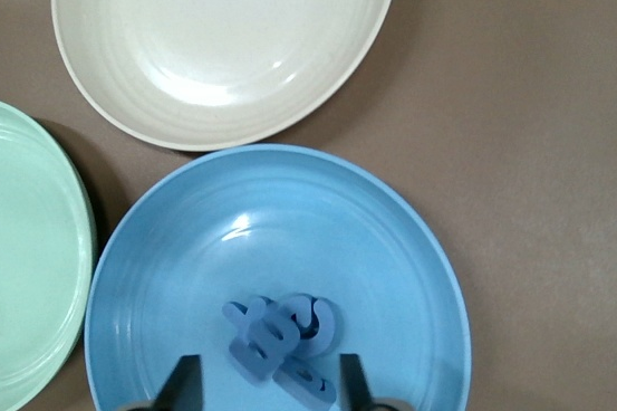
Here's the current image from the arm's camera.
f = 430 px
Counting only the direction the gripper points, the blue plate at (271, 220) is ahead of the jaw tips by 8.2 centimeters.
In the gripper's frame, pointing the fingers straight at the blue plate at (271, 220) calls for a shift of 0.3 centimeters to the left and 4.8 centimeters up.
